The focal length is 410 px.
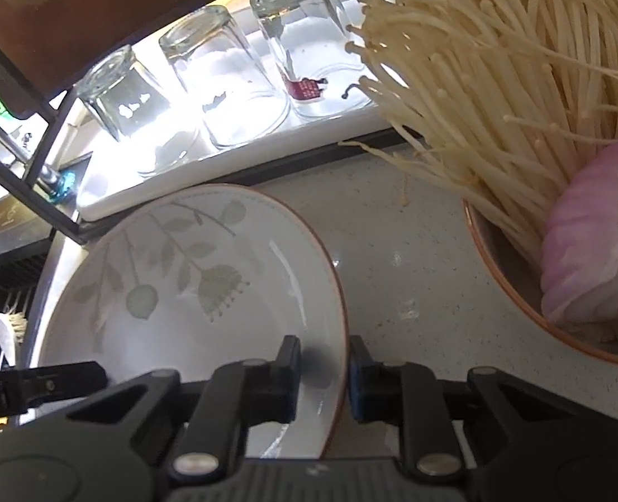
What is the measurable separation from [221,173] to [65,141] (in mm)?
245

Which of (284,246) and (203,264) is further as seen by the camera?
(203,264)

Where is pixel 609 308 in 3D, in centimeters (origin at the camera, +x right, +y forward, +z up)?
(7.3, 8.1, -1.5)

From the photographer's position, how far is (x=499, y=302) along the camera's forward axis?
0.550 feet

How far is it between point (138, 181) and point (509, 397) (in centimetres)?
26.2

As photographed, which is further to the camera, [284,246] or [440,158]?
[284,246]

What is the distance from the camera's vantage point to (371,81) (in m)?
0.127

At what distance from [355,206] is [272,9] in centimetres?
12.6

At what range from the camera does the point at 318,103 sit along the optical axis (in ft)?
0.794

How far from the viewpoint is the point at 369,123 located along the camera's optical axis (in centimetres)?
22.2

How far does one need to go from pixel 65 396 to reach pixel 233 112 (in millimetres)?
216

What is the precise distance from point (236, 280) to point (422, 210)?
10.0cm

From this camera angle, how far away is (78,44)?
0.242m

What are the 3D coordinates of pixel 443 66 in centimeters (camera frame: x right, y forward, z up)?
(3.8, 10.5, 5.3)

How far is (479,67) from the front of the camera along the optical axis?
100 millimetres

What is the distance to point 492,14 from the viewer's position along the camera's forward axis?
0.094m

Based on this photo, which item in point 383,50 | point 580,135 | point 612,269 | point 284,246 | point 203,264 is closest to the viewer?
point 612,269

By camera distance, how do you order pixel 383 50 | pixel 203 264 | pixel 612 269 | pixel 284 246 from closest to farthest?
pixel 612 269 < pixel 383 50 < pixel 284 246 < pixel 203 264

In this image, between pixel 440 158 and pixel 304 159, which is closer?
pixel 440 158

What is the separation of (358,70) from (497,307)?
0.162 meters

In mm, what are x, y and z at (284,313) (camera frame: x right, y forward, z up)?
(-10, 172, -26)

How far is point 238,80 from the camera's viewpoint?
0.264 metres

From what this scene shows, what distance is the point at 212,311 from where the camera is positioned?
0.637 ft
